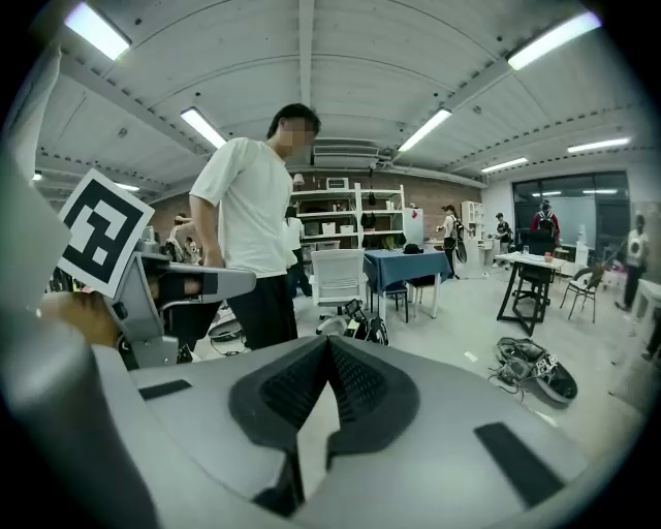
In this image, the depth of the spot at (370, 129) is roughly 2.2 m.
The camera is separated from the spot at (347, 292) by 1.4 m.
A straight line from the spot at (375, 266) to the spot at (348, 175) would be 2.8 m long.
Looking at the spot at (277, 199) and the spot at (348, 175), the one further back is the spot at (348, 175).
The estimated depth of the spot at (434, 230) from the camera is 3.6 m.
